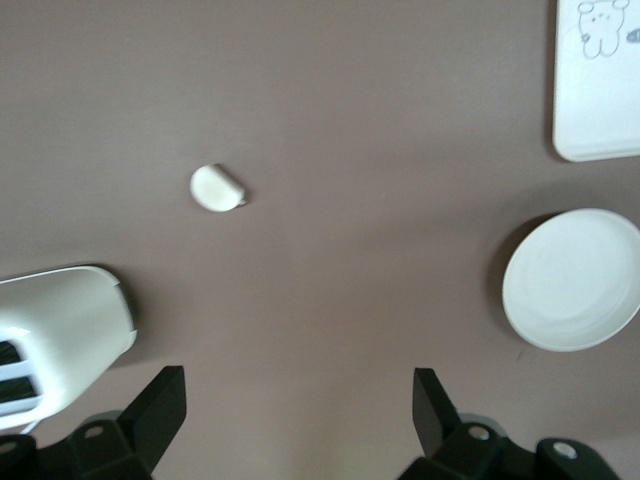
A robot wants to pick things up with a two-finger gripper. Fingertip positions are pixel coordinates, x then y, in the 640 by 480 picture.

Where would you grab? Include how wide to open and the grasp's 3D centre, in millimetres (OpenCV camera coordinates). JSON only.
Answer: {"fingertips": [[204, 208], [233, 171]], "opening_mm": 62, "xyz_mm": [-134, -70, 497]}

